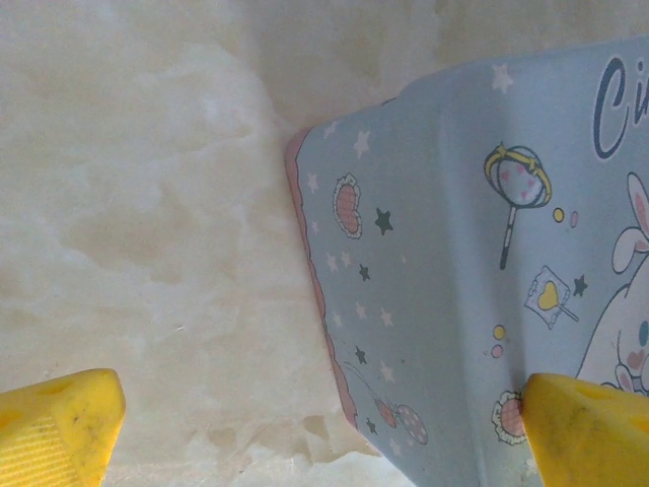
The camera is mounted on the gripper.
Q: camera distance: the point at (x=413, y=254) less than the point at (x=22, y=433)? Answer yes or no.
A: No.
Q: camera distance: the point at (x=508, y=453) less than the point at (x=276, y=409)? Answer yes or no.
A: Yes.
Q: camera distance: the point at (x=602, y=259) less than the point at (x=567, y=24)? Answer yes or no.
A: Yes.
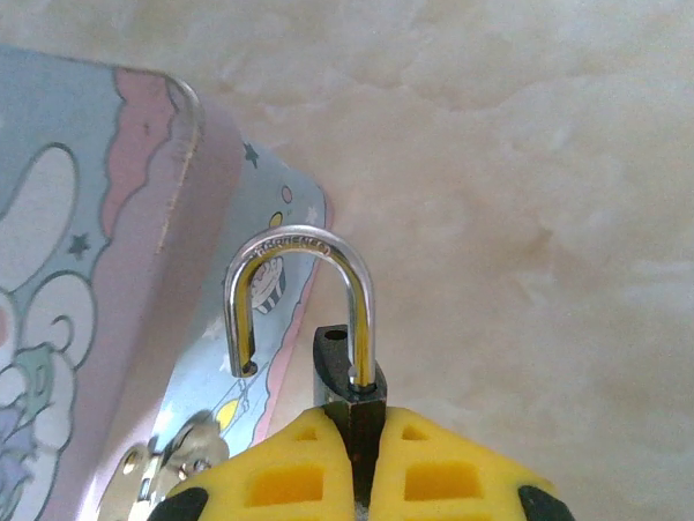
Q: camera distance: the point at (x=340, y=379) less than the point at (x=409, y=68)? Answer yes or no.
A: Yes.
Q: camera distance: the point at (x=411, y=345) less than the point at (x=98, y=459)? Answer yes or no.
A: No.
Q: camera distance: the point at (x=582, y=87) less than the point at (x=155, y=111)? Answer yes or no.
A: No.
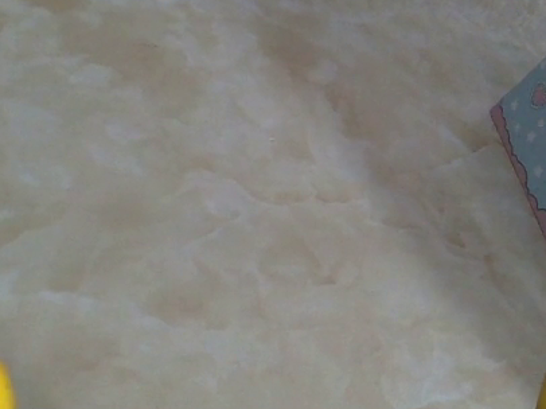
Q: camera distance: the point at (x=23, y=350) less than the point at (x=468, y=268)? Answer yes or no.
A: Yes.
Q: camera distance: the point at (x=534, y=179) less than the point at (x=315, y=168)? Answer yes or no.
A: No.
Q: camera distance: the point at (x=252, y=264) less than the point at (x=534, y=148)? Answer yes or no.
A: Yes.
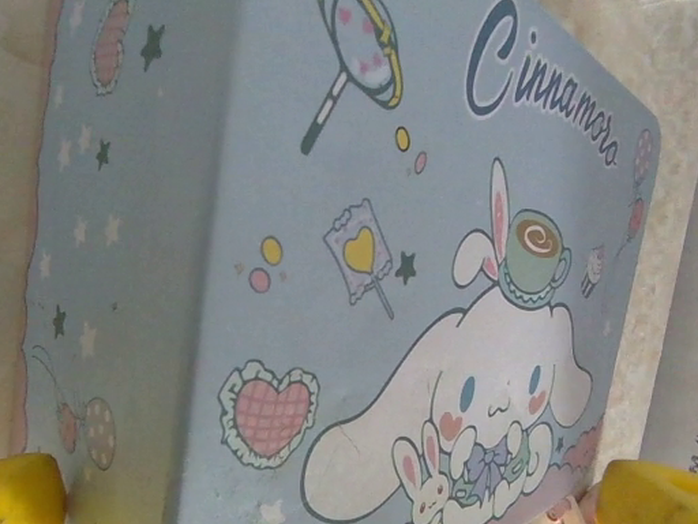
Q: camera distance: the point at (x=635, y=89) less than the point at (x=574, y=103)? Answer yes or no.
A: No.
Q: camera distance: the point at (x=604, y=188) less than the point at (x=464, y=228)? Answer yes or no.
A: No.
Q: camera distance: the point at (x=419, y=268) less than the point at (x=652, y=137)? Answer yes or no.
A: Yes.
